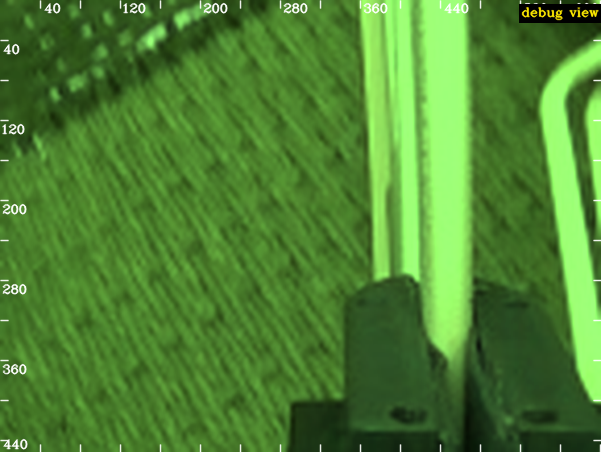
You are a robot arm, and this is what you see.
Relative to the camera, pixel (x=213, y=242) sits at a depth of 278 millimeters.
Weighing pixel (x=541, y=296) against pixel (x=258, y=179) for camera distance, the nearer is pixel (x=541, y=296).
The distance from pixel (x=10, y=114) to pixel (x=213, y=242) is 95 millimeters.
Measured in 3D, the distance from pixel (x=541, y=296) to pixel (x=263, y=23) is 148 millimeters.
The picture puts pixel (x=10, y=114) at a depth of 321 millimeters.
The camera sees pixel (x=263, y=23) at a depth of 328 millimeters.
